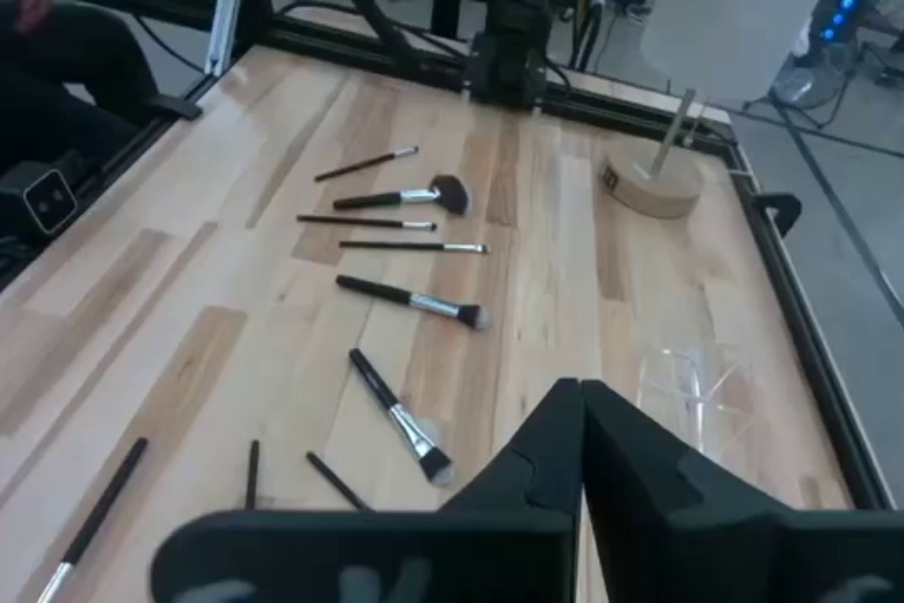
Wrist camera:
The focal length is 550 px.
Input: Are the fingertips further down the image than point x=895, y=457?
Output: no
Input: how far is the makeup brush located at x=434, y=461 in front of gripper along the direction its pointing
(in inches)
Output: 9.4
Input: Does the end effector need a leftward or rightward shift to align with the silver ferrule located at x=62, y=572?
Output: left
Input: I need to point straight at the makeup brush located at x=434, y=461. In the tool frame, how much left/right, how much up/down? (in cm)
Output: left: 7.9 and down: 19.4
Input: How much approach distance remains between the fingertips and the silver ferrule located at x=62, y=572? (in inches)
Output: 5.5
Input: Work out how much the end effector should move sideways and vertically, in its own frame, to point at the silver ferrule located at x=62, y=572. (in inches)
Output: left: 10.9 and down: 7.8
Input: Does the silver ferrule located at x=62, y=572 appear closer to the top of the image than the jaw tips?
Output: no
